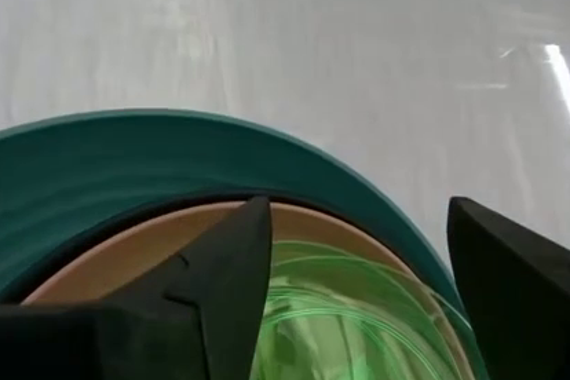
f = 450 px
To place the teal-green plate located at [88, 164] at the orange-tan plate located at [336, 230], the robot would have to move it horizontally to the right in the image.
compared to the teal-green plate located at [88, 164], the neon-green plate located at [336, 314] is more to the right in this shot.
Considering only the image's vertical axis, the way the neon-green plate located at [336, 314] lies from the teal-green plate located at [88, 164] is down.
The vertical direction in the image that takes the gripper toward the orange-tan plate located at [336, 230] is down.
